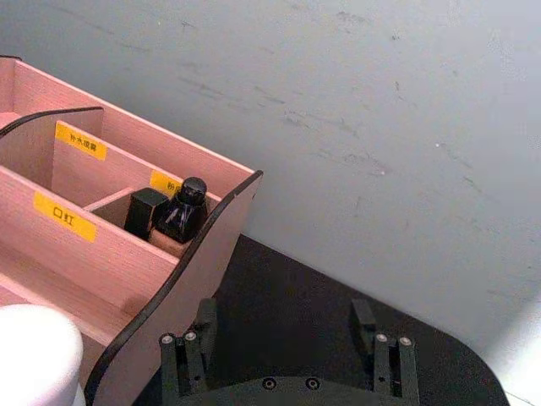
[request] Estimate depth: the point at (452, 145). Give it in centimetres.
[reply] It's roughly 35.6 centimetres from the lens.
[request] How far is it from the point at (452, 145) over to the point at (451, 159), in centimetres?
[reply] 1.6 centimetres
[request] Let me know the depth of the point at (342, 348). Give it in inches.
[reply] It's about 13.4 inches away.
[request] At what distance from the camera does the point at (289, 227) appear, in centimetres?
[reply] Around 44.5 centimetres.
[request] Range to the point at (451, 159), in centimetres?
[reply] 36.1 centimetres from the camera.
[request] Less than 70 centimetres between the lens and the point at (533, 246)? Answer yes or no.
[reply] yes
